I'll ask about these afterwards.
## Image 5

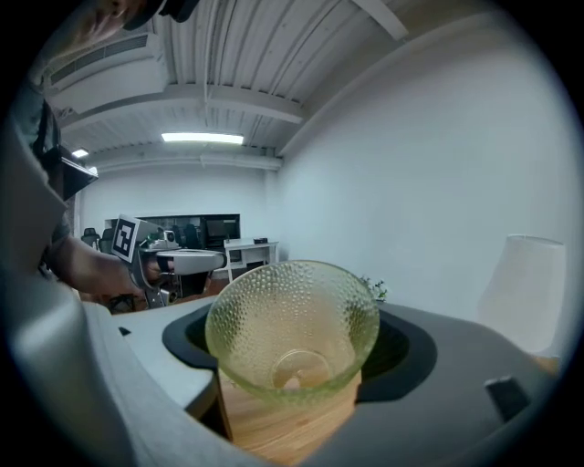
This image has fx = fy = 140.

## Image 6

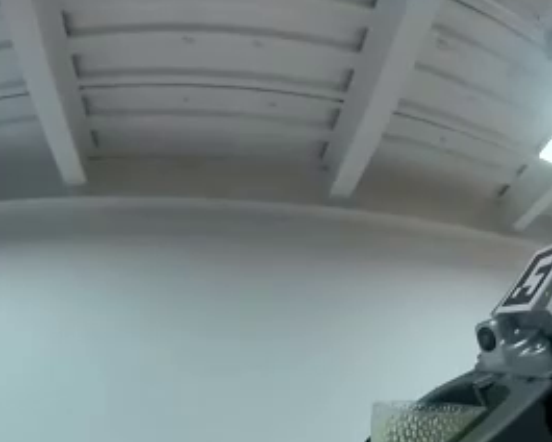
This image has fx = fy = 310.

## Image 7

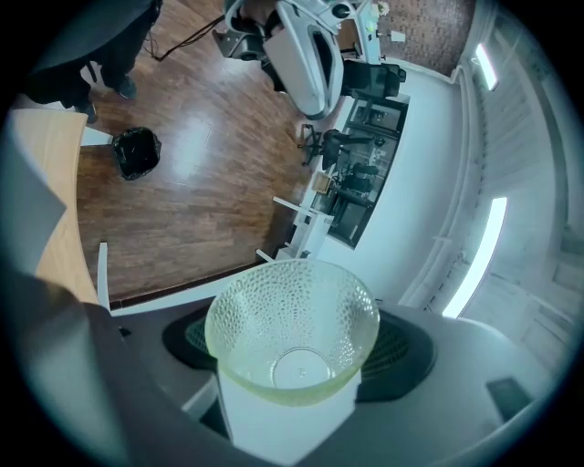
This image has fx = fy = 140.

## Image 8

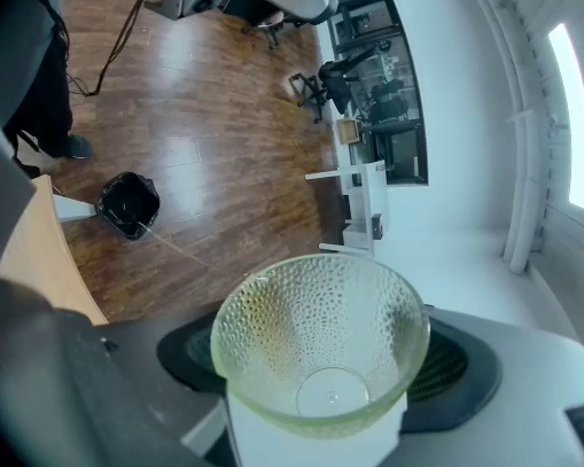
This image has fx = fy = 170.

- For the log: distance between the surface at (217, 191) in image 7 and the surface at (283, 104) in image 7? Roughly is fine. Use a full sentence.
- The vector from the surface at (217, 191) in image 7 to the surface at (283, 104) in image 7 has a length of 4 ft.
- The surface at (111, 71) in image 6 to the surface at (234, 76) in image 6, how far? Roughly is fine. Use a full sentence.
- From the surface at (111, 71) in image 6 to the surface at (234, 76) in image 6 it is 2 ft.
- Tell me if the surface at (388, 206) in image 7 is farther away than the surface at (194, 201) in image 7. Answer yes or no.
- yes
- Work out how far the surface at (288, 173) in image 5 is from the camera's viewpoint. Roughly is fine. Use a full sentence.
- The depth of the surface at (288, 173) in image 5 is 7 ft.
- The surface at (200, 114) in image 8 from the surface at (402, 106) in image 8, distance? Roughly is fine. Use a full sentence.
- The actual distance between the surface at (200, 114) in image 8 and the surface at (402, 106) in image 8 is close to 7 ft.
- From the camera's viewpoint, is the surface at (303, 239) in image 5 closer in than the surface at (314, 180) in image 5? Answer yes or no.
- no
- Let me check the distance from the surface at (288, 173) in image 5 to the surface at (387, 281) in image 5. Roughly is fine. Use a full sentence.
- The direct distance between the surface at (288, 173) in image 5 and the surface at (387, 281) in image 5 works out to 7 ft.
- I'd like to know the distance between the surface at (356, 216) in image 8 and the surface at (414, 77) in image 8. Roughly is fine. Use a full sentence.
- Between the surface at (356, 216) in image 8 and the surface at (414, 77) in image 8, the distance is 7 ft.
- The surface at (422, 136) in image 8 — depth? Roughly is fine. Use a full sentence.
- Along the camera's viewing axis, the surface at (422, 136) in image 8 is 5 ft out.
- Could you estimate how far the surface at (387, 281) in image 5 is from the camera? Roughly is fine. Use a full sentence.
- Relative to the camera, the surface at (387, 281) in image 5 sits at a depth of 3 ft.
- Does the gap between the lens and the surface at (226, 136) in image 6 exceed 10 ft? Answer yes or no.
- no
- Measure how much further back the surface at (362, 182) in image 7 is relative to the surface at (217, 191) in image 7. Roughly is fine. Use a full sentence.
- The additional distance from the camera to the surface at (362, 182) in image 7, beyond the surface at (217, 191) in image 7, is 4 ft.
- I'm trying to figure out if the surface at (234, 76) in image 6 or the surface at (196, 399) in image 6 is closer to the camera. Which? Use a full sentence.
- Of the surface at (234, 76) in image 6 and the surface at (196, 399) in image 6, the one in front from the camera's view is the surface at (196, 399) in image 6.
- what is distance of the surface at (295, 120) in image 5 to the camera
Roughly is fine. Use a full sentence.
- The estimated depth of the surface at (295, 120) in image 5 from the camera is 5 ft.
